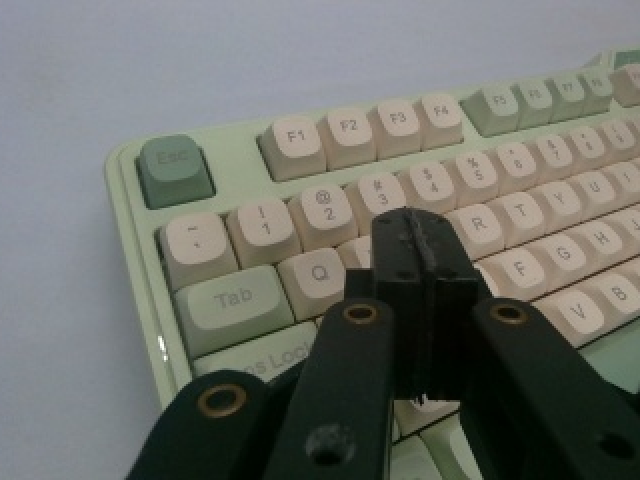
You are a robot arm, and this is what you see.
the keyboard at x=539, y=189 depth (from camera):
15 cm
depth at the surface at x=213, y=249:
12 cm
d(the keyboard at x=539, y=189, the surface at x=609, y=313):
5 cm
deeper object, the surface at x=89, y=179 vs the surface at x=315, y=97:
the surface at x=315, y=97
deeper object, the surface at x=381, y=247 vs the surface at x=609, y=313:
the surface at x=609, y=313
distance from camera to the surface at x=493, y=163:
15 cm
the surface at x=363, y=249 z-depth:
13 cm
